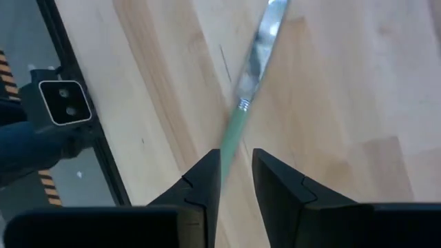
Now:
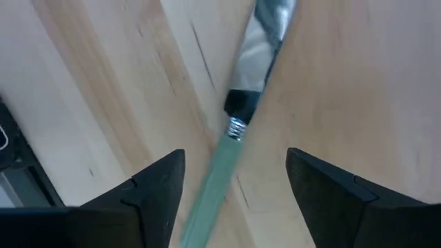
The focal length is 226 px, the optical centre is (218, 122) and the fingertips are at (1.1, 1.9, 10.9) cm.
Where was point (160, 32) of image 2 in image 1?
[201, 50]
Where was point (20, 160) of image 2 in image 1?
[91, 132]
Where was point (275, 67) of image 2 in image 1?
[267, 69]
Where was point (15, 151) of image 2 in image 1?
[91, 123]
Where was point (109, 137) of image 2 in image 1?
[159, 113]
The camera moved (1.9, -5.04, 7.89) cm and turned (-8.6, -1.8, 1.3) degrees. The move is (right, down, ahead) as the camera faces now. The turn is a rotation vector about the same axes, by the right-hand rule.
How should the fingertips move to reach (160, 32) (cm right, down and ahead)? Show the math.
Same point in image 1: (201, 50)
Lens distortion: small
Corrected for the turn = (201, 50) rotated by (8.6, 1.8, -1.3) degrees = (205, 11)
Parallax in x = 205 - 160 = 45 px
Pixels from centre = 205 - 218 = -13 px
Depth = (focal length · move right - pixels from centre · move ahead) / parallax = (226 · 1.9 - (-13) · 7.89) / 45 = (429.4 - (-102.57)) / 45 = 531.97 / 45 = 11.8 cm
Right of the camera = (x - centre x) · depth / focal length = (160 - 218) · 11.8 / 226 = -3.0 cm
Down from the camera = (y - centre y) · depth / focal length = (32 - 122) · 11.8 / 226 = -4.7 cm
Offset = (right, down, depth) - fingertips = (-3.0, -4.7, 11.8) - (1.1, 1.9, 10.9) = (-4.1, -6.6, 0.9) cm
Between the fingers? no
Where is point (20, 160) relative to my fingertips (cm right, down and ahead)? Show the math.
Same point in image 1: (91, 132)
Lens distortion: small
Corrected for the turn = (91, 132) rotated by (8.6, 1.8, -1.3) degrees = (100, 101)
Parallax in x = 100 - 20 = 80 px
Pixels from centre = 100 - 218 = -118 px
Depth = (focal length · move right - pixels from centre · move ahead) / parallax = (226 · 1.9 - (-118) · 7.89) / 80 = (429.4 - (-931.02)) / 80 = 1360.42 / 80 = 17.0 cm
Right of the camera ≈ -15.1 cm
Down from the camera ≈ 2.9 cm
Offset = (right, down, depth) - fingertips = (-15.1, 2.9, 17.0) - (1.1, 1.9, 10.9) = (-16.2, 1.0, 6.1) cm
Between the fingers? no
